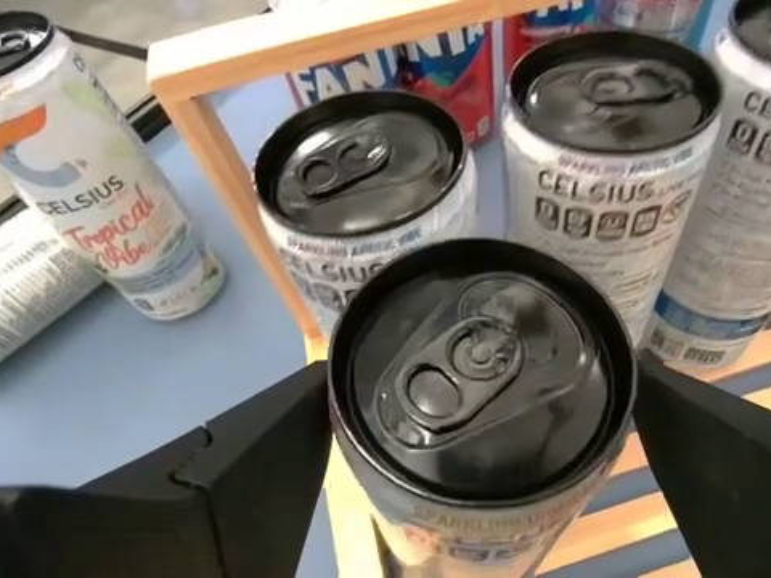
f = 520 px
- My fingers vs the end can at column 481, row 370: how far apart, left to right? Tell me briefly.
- Roughly 0.002m left for the end can at column 481, row 370.
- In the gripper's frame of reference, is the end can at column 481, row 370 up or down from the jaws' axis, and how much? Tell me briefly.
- Estimate: 0.011m up.
